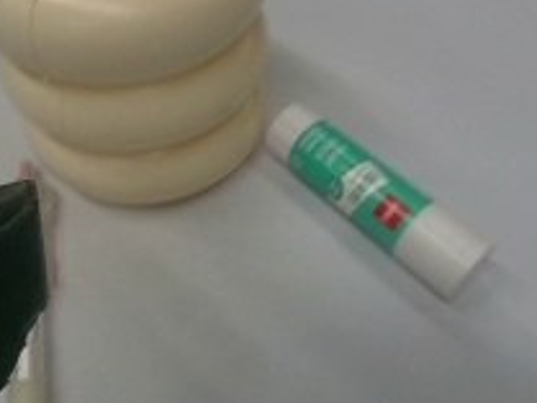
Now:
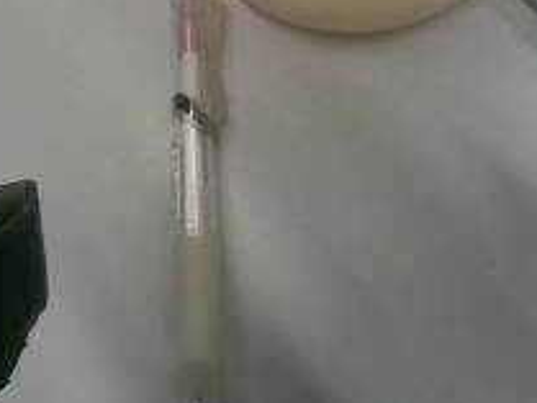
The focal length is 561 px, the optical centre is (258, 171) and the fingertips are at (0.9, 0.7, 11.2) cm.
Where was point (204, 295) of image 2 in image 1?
out of view
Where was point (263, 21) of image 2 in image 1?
[87, 203]
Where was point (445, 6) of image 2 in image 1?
[218, 176]
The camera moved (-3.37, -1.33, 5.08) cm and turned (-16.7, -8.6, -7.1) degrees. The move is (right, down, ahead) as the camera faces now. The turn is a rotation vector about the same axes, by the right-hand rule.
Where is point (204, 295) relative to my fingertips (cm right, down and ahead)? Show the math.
Same point in image 1: out of view, so can't triangulate
Depth by eye ~ 14.5 cm
Right of the camera = (x - centre x) * depth / focal length = (204 - 258) * 14.5 / 561 = -1.4 cm
Down from the camera = (y - centre y) * depth / focal length = (295 - 171) * 14.5 / 561 = 3.2 cm
Offset = (right, down, depth) - fingertips = (-1.4, 3.2, 14.5) - (0.9, 0.7, 11.2) = (-2.3, 2.5, 3.3) cm
Between the fingers? no
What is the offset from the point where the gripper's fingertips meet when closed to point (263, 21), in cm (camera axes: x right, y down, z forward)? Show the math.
Same point in image 1: (87, 203)
Lens distortion: small
With the camera's turn undone = (87, 203) rotated by (16.7, 8.6, 7.1) degrees = (180, 22)
Disparity in x = 180 - 263 = -83 px
Pixels from centre = 180 - 258 = -78 px
Depth = (focal length * move right - pixels from centre * move ahead) / disparity = (561 * (-3.37) - (-78) * 5.08) / (-83) = (-1890.57 - (-396.24)) / (-83) = -1494.33 / (-83) = 18.0 cm
Right of the camera = (x - centre x) * depth / focal length = (263 - 258) * 18.0 / 561 = 0.2 cm
Down from the camera = (y - centre y) * depth / focal length = (21 - 171) * 18.0 / 561 = -4.8 cm
Offset = (right, down, depth) - fingertips = (0.2, -4.8, 18.0) - (0.9, 0.7, 11.2) = (-0.7, -5.5, 6.8) cm
Between the fingers? no
